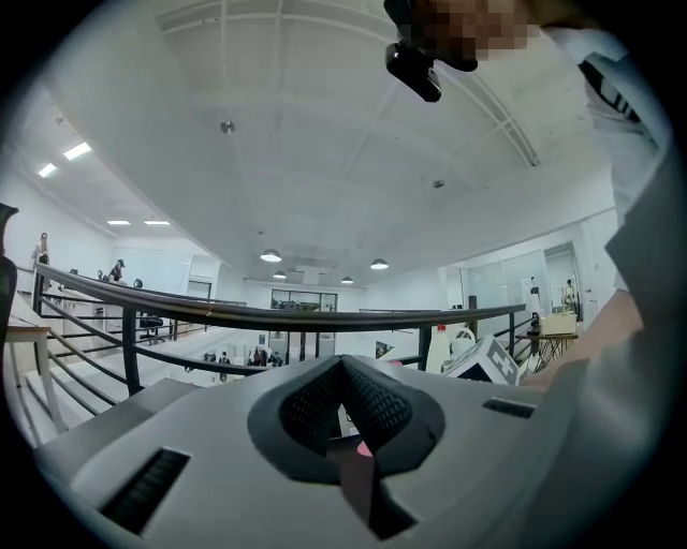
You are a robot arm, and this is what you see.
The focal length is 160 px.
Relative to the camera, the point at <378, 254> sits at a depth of 6.31 metres.
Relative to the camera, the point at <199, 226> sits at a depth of 2.52 metres.
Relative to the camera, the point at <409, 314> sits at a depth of 0.73 metres.
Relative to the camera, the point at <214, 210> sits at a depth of 2.80 metres.
